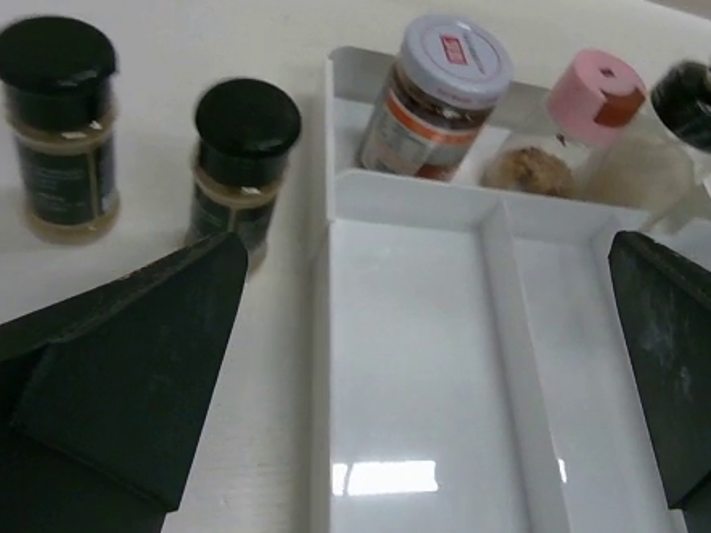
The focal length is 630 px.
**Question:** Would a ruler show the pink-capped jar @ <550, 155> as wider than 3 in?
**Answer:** no

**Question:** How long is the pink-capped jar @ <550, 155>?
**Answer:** 3.7 in

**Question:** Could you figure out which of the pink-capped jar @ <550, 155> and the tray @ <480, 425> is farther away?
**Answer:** the pink-capped jar

